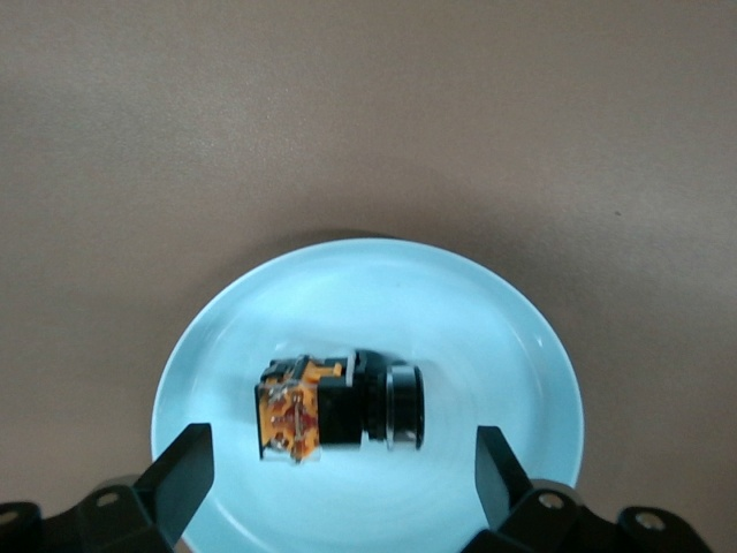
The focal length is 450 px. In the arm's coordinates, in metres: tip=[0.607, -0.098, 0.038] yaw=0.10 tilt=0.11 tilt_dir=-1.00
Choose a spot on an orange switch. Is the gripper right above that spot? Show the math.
Orange switch: at (340, 403)
Going straight down, the gripper lands at: (344, 431)
Offset right in the image ≈ -0.001 m
Offset up in the image ≈ 0.012 m
Image right, in the arm's axes = (cos(yaw), sin(yaw)) = (cos(0.10), sin(0.10)) = (0.995, 0.100)
Image up, in the arm's axes = (-sin(yaw), cos(yaw)) = (-0.100, 0.995)
Move = offset right × image right + offset up × image up = -0.001 × (0.995, 0.100) + 0.012 × (-0.100, 0.995) = (-0.002, 0.012) m
New position = tip + move = (0.607, -0.098) + (-0.002, 0.012) = (0.605, -0.086) m
Length of the move = √((-0.002)² + 0.012²) = 0.012 m
Lined up (within 0.02 m)? 0.012 < 0.02, so yes
